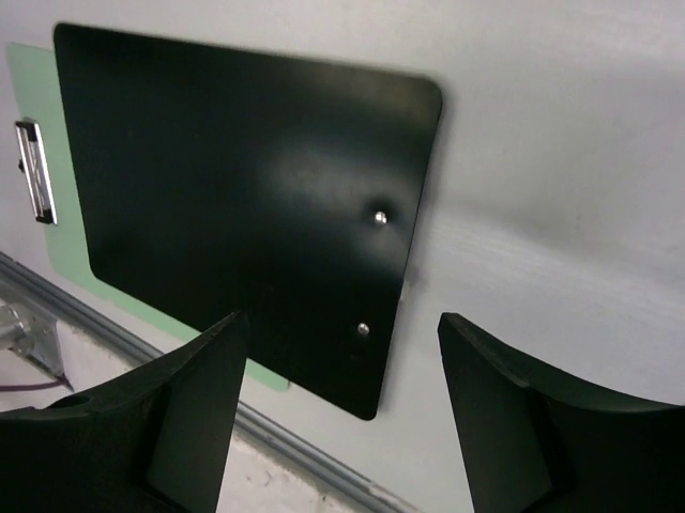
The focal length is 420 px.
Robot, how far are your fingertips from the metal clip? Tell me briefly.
About 39.0 cm from the metal clip.

